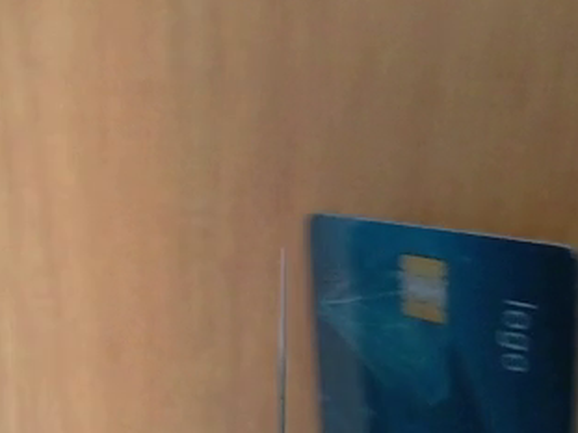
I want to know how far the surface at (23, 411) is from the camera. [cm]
about 27.5 centimeters
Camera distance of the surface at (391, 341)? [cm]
about 12.8 centimeters
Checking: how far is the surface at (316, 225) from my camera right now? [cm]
about 13.6 centimeters
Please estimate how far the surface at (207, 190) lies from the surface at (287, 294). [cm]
about 3.0 centimeters
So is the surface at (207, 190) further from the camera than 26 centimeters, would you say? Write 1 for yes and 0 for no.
0
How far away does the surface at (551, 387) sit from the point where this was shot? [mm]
about 107 millimeters
